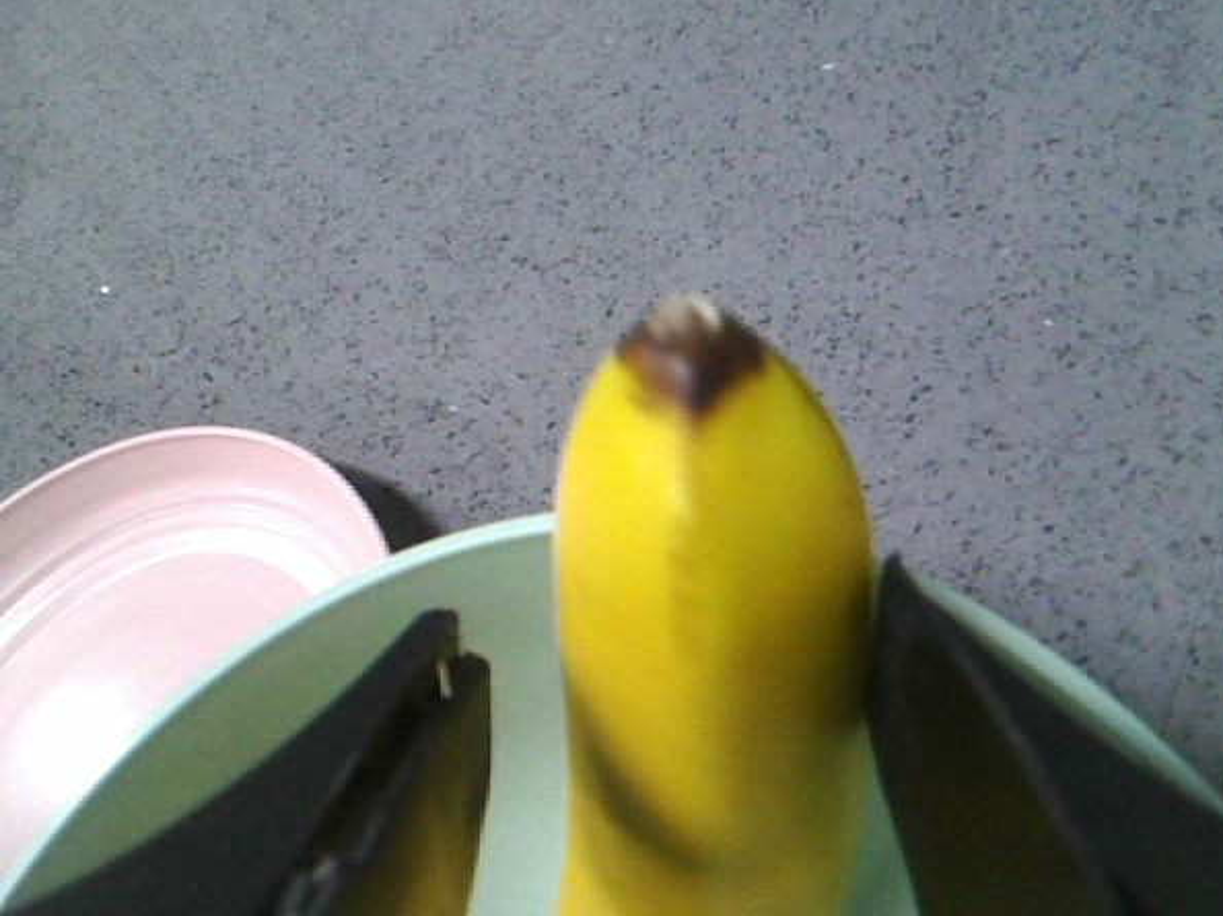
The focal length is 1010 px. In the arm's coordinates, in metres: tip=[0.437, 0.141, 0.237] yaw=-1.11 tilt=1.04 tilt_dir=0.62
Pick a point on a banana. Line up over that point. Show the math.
Banana: at (711, 610)
Spot straight below the gripper: (678, 676)
Error right in the picture ≈ 0.007 m
Error up in the picture ≈ 0.002 m
Picture right, in the arm's axes = (cos(yaw), sin(yaw)) = (cos(-1.11), sin(-1.11)) = (0.445, -0.896)
Picture up, in the arm's axes = (-sin(yaw), cos(yaw)) = (0.896, 0.445)
Move = error right · picture right + error up · picture up = 0.007 · (0.445, -0.896) + 0.002 · (0.896, 0.445) = (0.005, -0.005) m
New position = tip + move = (0.437, 0.141) + (0.005, -0.005) = (0.442, 0.136) m
Length of the move = √(0.005² + (-0.005)²) = 0.007 m
Already lined up (within 0.02 m)? 0.007 < 0.02, so yes
